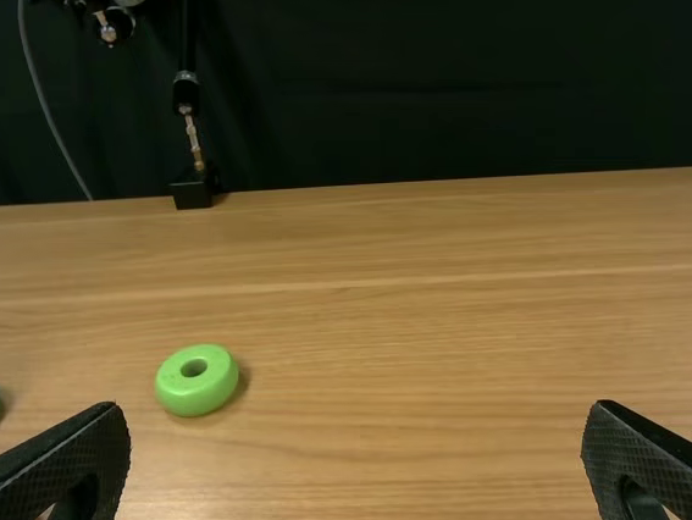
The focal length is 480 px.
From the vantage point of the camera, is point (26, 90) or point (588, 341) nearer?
point (588, 341)

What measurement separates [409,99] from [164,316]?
18.12 inches

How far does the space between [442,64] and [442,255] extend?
0.333m

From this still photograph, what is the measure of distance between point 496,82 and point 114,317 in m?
0.563

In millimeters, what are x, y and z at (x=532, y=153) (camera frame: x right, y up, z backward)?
(278, 159, -699)

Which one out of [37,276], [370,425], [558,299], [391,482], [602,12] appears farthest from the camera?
[602,12]

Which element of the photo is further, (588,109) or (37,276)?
(588,109)

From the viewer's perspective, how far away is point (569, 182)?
581mm

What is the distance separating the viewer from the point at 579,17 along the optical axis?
60.7cm

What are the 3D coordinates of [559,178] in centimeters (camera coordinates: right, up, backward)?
(27.1, 10.3, -59.5)

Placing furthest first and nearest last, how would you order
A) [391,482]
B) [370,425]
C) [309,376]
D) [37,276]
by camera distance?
[37,276] > [309,376] > [370,425] > [391,482]

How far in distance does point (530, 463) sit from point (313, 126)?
22.29 inches

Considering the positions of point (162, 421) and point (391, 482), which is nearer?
point (391, 482)

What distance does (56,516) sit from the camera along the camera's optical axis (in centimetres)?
8.3

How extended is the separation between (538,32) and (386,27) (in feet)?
0.665

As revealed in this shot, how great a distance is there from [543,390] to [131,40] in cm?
66.2

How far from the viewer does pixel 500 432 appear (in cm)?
27.7

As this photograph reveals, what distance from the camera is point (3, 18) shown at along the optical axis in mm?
643

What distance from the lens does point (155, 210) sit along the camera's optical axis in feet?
1.967

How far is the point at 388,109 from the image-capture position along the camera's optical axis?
685mm

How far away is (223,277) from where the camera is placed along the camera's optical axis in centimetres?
45.0

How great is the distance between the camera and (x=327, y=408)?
11.94 inches

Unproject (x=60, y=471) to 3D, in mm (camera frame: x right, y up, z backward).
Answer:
(-45, -34, -76)
